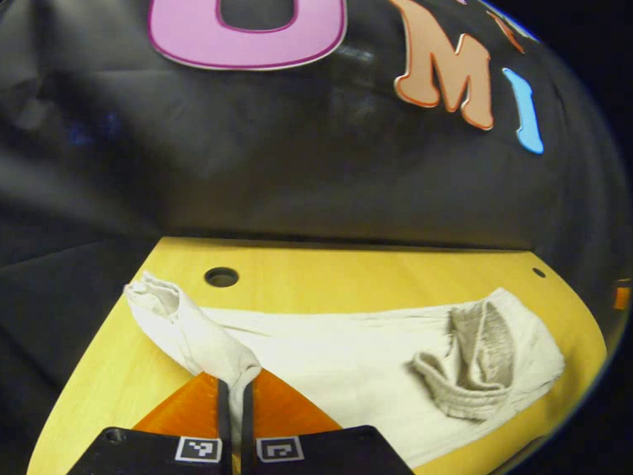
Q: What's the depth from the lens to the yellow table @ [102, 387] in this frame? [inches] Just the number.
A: 6.9
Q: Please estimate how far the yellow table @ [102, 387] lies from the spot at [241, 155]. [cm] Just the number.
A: 42.3
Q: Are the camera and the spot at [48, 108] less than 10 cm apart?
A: No
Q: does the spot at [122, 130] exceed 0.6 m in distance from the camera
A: No
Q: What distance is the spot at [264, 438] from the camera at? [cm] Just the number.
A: 6.6
